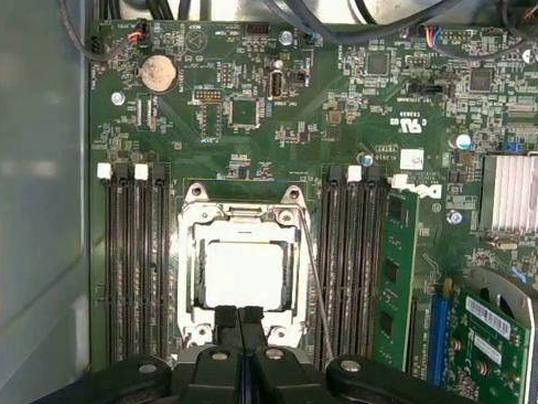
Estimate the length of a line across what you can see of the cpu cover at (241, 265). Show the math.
Real size ≈ 7.8 cm
Edges: (177, 265), (312, 267)
Apparent size = √((312 - 177)² + (267 - 265)²) = 135 px
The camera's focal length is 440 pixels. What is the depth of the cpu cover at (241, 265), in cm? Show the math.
Distance from the camera = focal length · real size / apparent size = 440 · 7.8 / 135 = 25.4 cm
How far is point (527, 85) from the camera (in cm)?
24.3
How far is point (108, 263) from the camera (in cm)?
25.5
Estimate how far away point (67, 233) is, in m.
0.230
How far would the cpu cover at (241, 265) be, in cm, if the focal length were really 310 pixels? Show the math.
Distance from the camera = focal length · real size / apparent size = 310 · 7.8 / 135 = 17.9 cm
